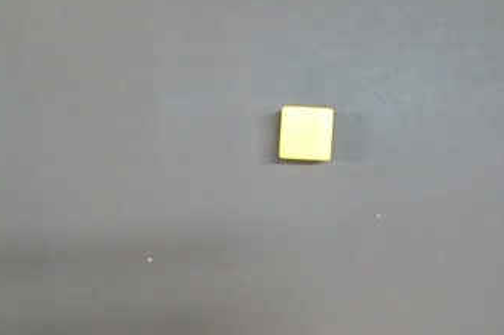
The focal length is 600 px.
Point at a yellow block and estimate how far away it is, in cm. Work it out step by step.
Position in the image: (305, 124)
Edges: (304, 159), (307, 107)
Size in the image = √((307 − 304)² + (159 − 107)²) = 52 px
Physical size ≈ 5.1 cm
Distance = focal length × physical size / size in the image = 600 × 5.1 / 52 = 58.8 cm
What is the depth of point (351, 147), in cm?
61.5
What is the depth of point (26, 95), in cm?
60.6
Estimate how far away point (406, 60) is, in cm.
60.1
